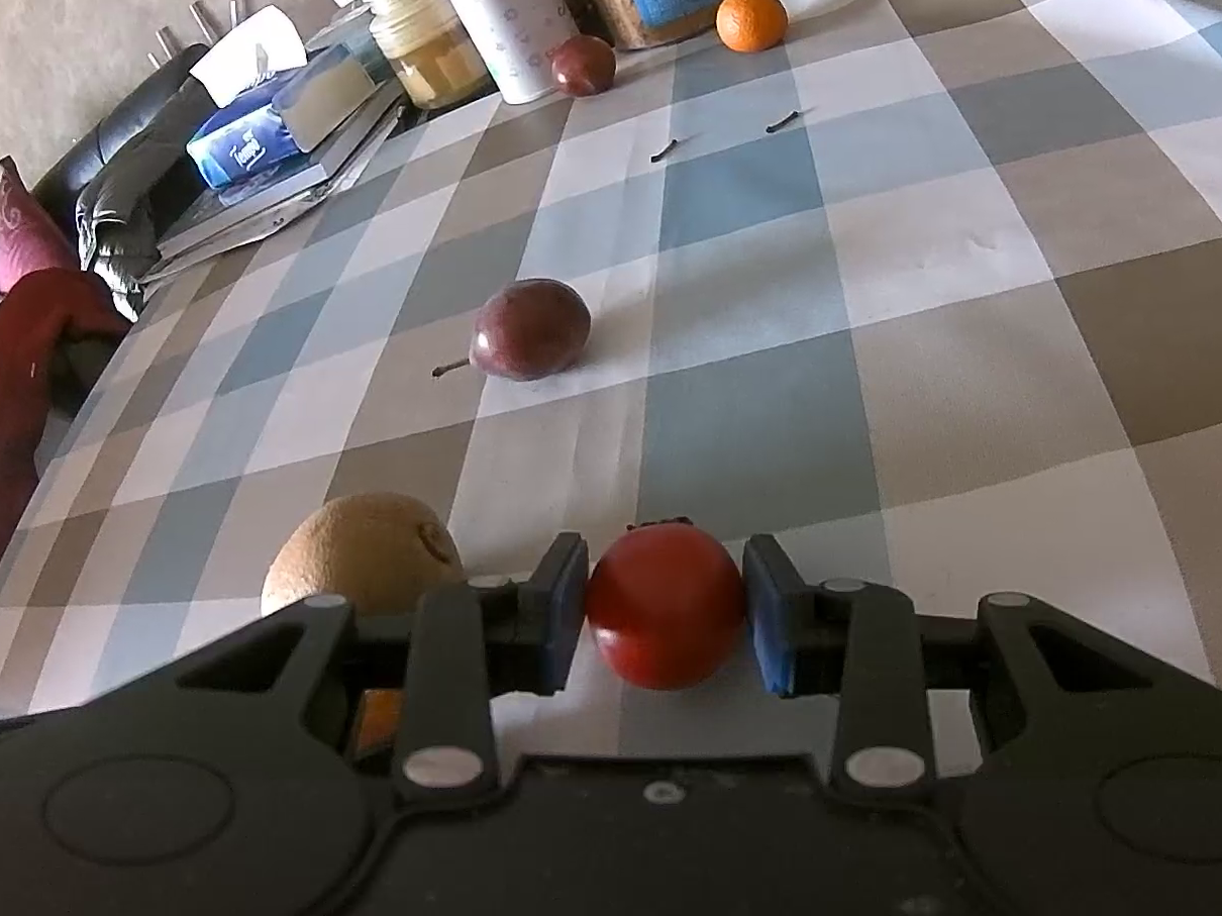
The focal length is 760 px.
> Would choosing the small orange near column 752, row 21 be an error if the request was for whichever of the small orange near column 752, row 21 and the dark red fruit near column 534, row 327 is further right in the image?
No.
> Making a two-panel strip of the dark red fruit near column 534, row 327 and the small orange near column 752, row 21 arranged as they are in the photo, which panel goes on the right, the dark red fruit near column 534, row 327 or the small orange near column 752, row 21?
The small orange.
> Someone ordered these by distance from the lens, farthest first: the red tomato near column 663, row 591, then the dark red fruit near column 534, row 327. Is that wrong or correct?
Wrong.
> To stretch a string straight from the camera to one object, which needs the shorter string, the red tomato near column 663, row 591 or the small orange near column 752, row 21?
The red tomato.
